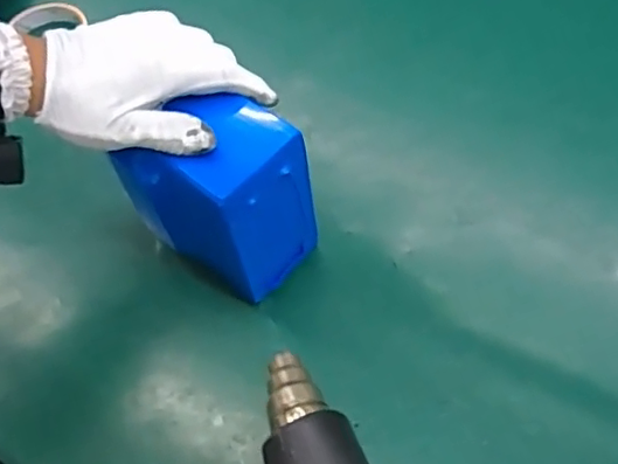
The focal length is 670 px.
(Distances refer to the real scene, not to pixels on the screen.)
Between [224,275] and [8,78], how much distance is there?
200 millimetres

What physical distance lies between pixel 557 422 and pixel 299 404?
20.1 cm

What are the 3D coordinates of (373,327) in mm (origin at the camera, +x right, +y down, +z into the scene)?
(48, 71, 487)

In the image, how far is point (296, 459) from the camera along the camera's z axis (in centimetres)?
34.3

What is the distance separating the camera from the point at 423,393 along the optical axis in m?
0.46

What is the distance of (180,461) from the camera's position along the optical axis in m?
0.45

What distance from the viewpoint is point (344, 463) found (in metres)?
0.34

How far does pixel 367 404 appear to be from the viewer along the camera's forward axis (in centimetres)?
45.8

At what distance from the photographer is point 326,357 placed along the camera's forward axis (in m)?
0.48

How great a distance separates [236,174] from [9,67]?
0.14 meters

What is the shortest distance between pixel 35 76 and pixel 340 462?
11.12 inches

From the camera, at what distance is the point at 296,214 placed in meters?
0.46

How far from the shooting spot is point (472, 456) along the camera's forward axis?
438 mm

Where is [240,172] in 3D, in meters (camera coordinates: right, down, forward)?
(-0.041, -0.036, 0.401)

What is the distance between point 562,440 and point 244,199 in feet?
0.89

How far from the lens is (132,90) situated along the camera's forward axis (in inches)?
15.68

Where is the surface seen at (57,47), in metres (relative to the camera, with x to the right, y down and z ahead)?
(-0.151, -0.111, 0.405)
